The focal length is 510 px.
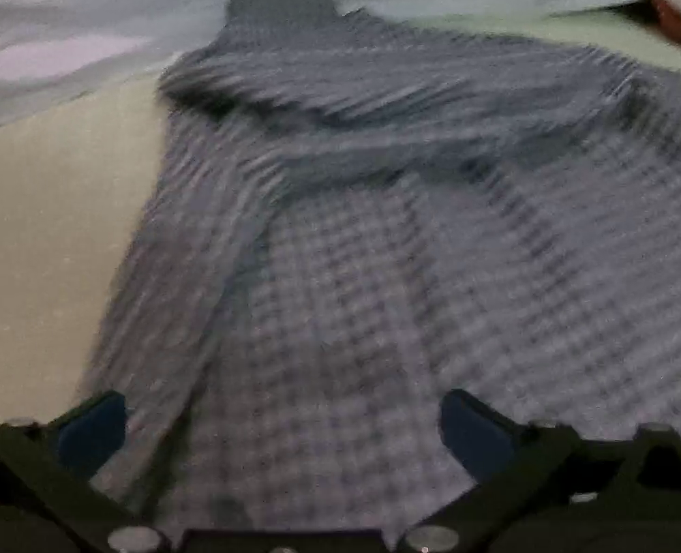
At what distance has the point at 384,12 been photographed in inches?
22.44

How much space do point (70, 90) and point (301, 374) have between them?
17.73 inches

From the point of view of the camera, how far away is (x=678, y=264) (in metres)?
0.255

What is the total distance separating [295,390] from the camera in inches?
8.01

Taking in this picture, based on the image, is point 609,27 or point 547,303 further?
point 609,27

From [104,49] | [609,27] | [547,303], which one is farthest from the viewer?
[609,27]

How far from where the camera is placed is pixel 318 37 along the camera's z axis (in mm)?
493

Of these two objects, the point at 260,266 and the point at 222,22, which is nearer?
the point at 260,266

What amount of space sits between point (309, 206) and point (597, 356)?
173mm

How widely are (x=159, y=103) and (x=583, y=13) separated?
2.044ft

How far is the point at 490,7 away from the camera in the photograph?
587 mm

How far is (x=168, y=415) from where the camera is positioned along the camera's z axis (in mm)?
201

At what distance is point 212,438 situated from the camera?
0.648 ft

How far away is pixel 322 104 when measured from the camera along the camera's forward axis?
1.030ft

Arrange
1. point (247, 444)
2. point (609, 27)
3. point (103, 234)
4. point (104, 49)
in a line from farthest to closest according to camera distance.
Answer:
point (609, 27) > point (104, 49) > point (103, 234) > point (247, 444)

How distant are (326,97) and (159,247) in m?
0.144

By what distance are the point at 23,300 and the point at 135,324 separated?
9.3 cm

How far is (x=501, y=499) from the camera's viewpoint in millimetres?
66

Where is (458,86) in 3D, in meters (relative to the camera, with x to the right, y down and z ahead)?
(0.084, -0.130, 0.329)

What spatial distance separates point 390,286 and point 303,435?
0.083 meters

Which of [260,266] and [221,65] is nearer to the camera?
[260,266]

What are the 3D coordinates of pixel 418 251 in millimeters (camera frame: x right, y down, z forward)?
(39, -12, 253)

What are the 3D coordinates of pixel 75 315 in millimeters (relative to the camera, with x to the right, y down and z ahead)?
(-146, 22, 254)
